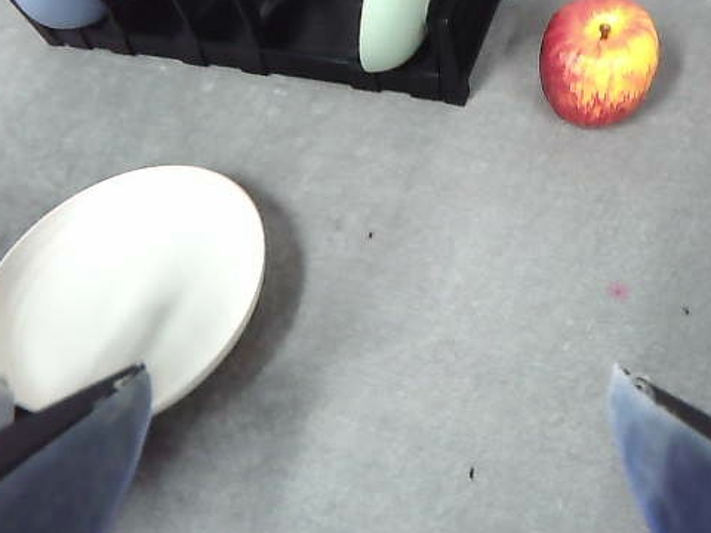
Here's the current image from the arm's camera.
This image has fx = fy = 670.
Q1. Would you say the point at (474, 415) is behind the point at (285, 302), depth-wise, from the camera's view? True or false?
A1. False

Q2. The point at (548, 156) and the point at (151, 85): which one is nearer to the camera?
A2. The point at (548, 156)

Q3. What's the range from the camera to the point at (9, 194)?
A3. 54.7 cm

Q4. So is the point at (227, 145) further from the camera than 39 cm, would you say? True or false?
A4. True

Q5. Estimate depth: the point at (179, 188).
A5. 46.7 cm

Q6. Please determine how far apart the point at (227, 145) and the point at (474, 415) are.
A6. 27.6 cm

